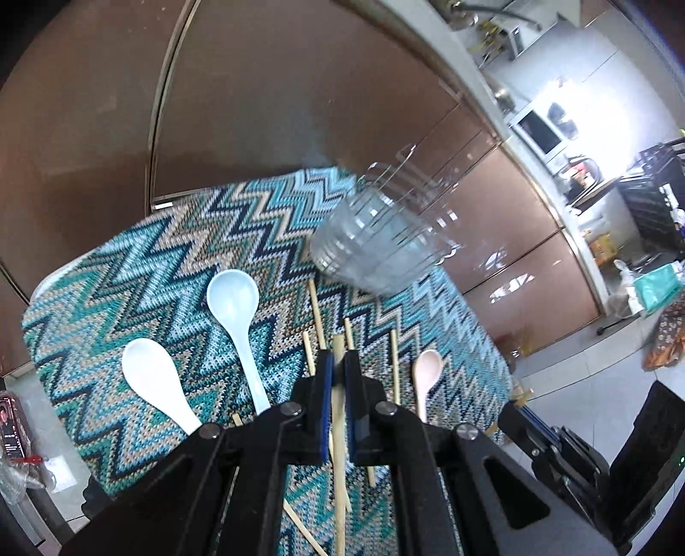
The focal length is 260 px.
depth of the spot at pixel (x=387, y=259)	0.287 metres
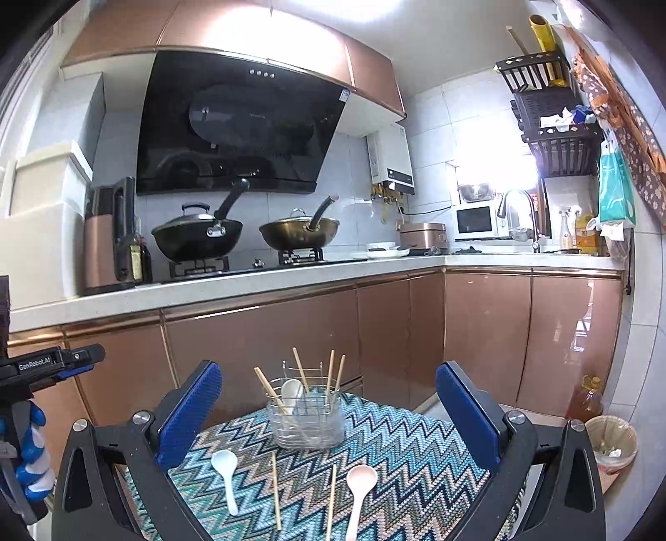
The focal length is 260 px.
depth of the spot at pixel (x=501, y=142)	1.188 metres
